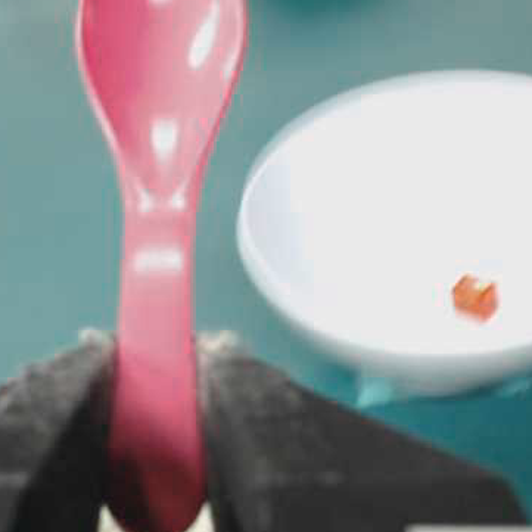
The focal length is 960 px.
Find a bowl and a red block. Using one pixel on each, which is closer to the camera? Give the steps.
Bowl: at (364, 204), depth ≈ 42.7 cm
Red block: at (475, 296), depth ≈ 38.3 cm
Compare the depths: 38.3 < 42.7
Closer: red block
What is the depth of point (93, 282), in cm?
46.9
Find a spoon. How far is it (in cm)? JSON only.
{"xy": [159, 174], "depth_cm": 17.6}
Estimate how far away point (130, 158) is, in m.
0.18
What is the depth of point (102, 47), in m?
0.18
